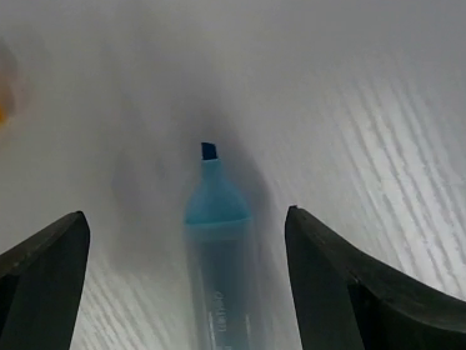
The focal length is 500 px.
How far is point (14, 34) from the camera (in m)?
0.17
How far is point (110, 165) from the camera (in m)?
0.17
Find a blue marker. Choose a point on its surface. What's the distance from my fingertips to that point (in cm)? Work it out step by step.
Where the fingertips would meet: pixel (186, 218), depth ≈ 14.9 cm
Blue marker: pixel (219, 225), depth ≈ 16.0 cm
Forward = object depth − fingertip depth = 16.0 − 14.9 = 1.1 cm
Right of the fingertips ≈ 1.0 cm
Down from the fingertips ≈ 0.4 cm
Total distance = √(forward² + right² + down²) = √(1.1² + 1.0² + 0.4²) = 1.5 cm
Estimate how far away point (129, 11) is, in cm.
16.5
